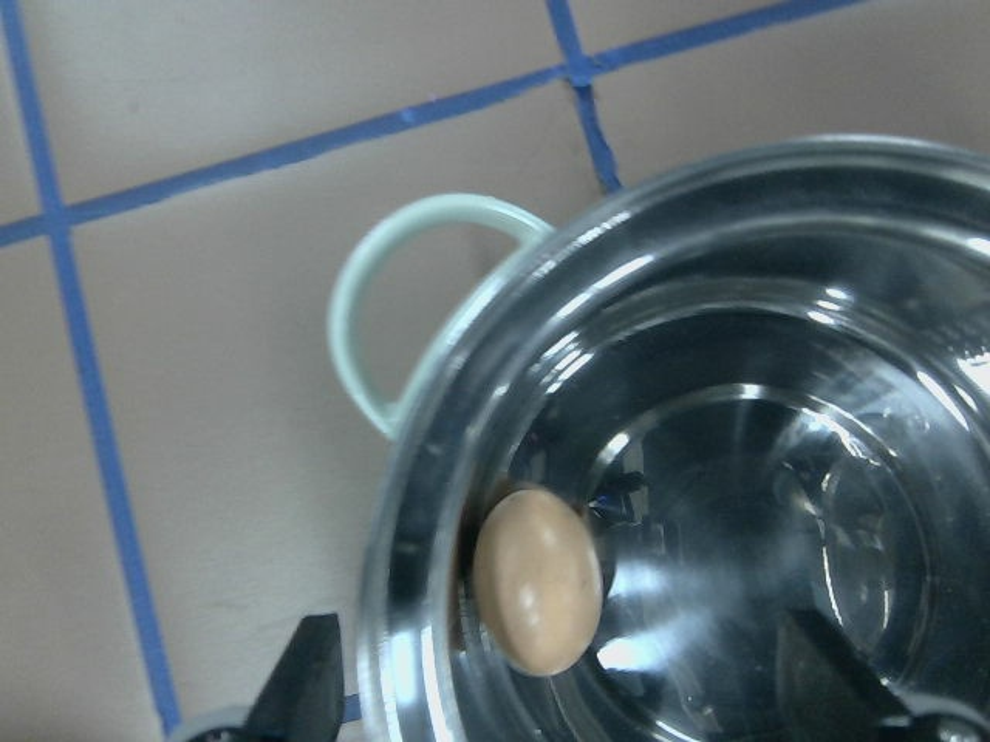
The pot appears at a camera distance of 27 centimetres.
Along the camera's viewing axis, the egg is 23 centimetres out.
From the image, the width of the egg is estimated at 4 centimetres.
